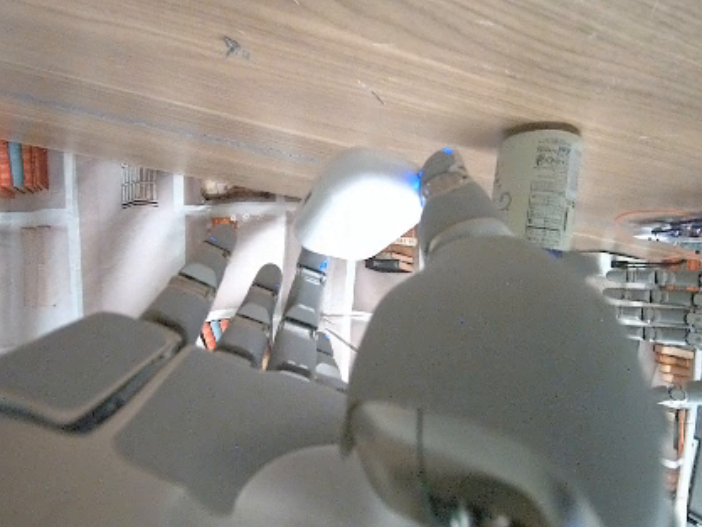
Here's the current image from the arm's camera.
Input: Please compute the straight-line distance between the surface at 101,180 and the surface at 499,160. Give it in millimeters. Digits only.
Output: 658
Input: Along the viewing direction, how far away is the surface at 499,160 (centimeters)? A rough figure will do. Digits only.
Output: 35
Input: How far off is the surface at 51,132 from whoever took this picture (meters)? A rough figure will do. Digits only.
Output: 0.51
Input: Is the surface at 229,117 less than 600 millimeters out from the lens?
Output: yes
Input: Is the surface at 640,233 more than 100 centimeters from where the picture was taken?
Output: no
